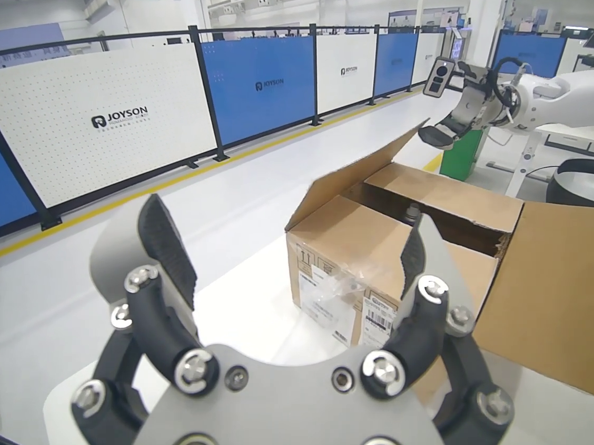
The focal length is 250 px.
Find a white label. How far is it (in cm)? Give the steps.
Position in the image: (318, 299)
Opposite edges: (298, 277), (353, 324)
Size in pixels = sqrt((353 - 298)^2 + (324 - 277)^2) = 72 px
Actual size ≈ 9.9 cm
Distance from the camera = focal length * actual size / size in pixels = 250 * 9.9 / 72 = 34.4 cm
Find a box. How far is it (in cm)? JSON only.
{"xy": [538, 268], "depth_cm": 26.2}
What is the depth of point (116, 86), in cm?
181.7
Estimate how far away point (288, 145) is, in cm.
281.4
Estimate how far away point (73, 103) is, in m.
1.682
